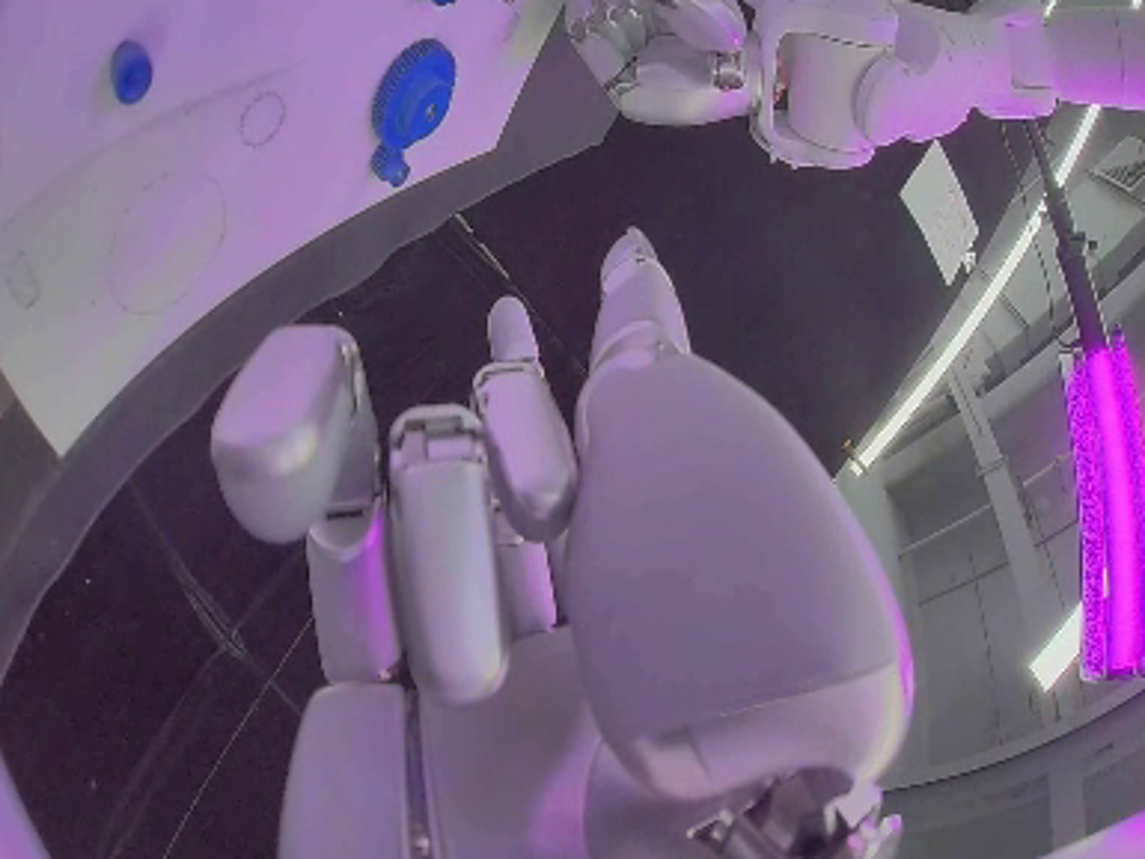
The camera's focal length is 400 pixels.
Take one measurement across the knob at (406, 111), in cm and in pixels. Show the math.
Physical span ≈ 7.7 cm
Edge pixels: (375, 174), (440, 44)
Span in pixels = √((440 − 375)² + (174 − 44)²) = 145 px
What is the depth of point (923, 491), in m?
2.626
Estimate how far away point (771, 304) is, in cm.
102.1
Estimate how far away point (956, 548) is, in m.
2.247
